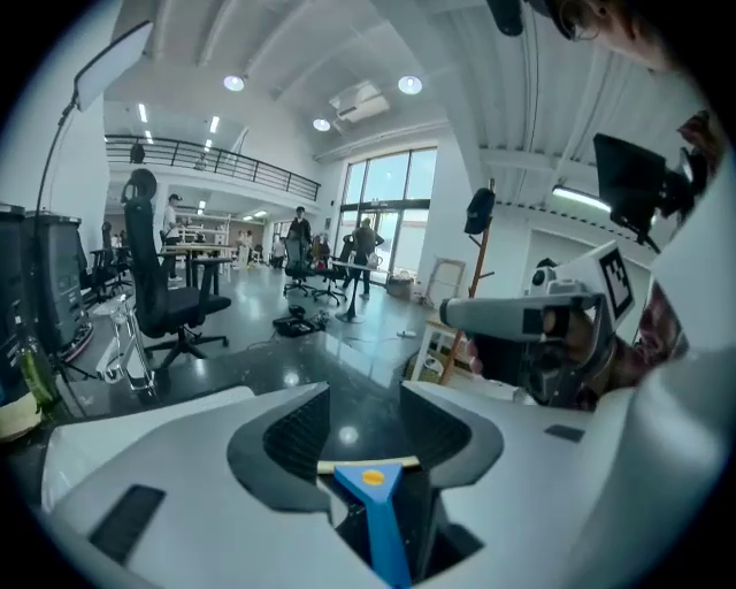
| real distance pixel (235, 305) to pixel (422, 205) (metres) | 4.94 |
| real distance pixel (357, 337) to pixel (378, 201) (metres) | 4.87 |
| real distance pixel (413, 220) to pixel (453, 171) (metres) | 1.71 |
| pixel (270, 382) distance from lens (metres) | 0.33 |
